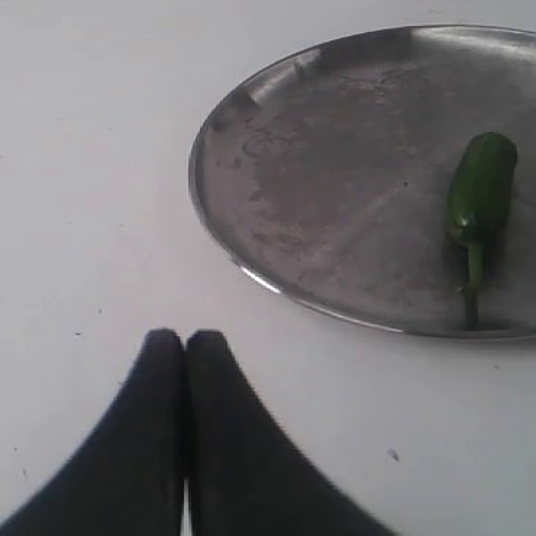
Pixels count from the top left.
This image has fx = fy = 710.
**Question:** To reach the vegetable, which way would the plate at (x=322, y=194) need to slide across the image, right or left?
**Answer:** right

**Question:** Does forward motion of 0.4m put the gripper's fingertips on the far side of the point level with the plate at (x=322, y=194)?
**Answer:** yes

